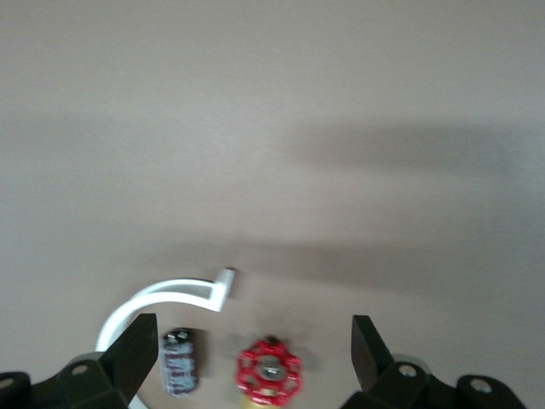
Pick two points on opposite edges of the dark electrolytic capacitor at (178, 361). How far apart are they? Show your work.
Real span: about 2.8 cm
Edges: (161, 363), (196, 361)
Apparent span = sqrt((196 - 161)^2 + (363 - 361)^2) = 35 px
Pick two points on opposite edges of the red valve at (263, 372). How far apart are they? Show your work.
Real span: about 5.2 cm
Edges: (235, 372), (301, 372)
Apparent span = 301 - 235 = 66 px
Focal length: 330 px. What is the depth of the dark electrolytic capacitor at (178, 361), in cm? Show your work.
Depth = focal length * real span / apparent span = 330 * 2.8 / 35 = 26.4 cm
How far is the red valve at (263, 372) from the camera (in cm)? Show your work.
Depth = focal length * real span / apparent span = 330 * 5.2 / 66 = 26.0 cm
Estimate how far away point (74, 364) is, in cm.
10.5
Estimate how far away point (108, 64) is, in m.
0.25
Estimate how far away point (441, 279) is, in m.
0.25
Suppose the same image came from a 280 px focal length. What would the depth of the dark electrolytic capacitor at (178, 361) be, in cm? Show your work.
Depth = focal length * real span / apparent span = 280 * 2.8 / 35 = 22.4 cm
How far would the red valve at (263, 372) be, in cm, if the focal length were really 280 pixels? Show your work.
Depth = focal length * real span / apparent span = 280 * 5.2 / 66 = 22.1 cm
